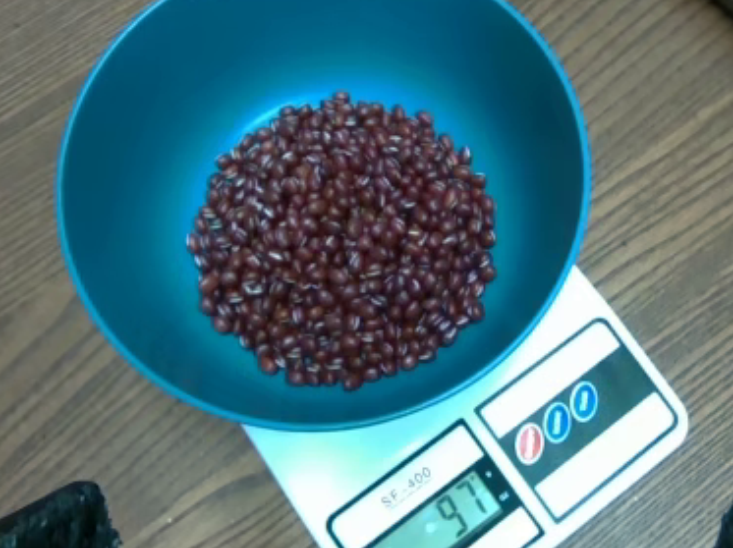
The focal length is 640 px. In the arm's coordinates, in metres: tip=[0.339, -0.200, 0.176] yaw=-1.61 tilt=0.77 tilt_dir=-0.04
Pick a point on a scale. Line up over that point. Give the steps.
Scale: at (437, 495)
Where the gripper would land: (419, 509)
Offset right in the image ~ 0.007 m
Offset up in the image ~ 0.005 m
Image right, in the arm's axes = (cos(yaw), sin(yaw)) = (cos(-1.61), sin(-1.61)) = (-0.039, -0.999)
Image up, in the arm's axes = (-sin(yaw), cos(yaw)) = (0.999, -0.039)
Move = offset right * image right + offset up * image up = 0.007 * (-0.039, -0.999) + 0.005 * (0.999, -0.039) = (0.005, -0.007) m
Goal = tip + move = (0.339, -0.200) + (0.005, -0.007) = (0.344, -0.207) m
Distance to move = sqrt(0.005**2 + (-0.007)**2) = 0.009 m
Lined up before moving (within 0.02 m)? 0.009 < 0.02, so yes
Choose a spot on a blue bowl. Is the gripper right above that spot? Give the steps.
Blue bowl: at (307, 20)
Where the gripper would land: (419, 509)
Offset right in the image ~ -0.047 m
Offset up in the image ~ 0.179 m
Image right, in the arm's axes = (cos(yaw), sin(yaw)) = (cos(-1.61), sin(-1.61)) = (-0.039, -0.999)
Image up, in the arm's axes = (-sin(yaw), cos(yaw)) = (0.999, -0.039)
Move = offset right * image right + offset up * image up = -0.047 * (-0.039, -0.999) + 0.179 * (0.999, -0.039) = (0.181, 0.040) m
Goal = tip + move = (0.339, -0.200) + (0.181, 0.040) = (0.520, -0.160) m
Distance to move = sqrt(0.181**2 + 0.040**2) = 0.185 m
Lined up (within 0.02 m)? 0.185 >= 0.02, so no
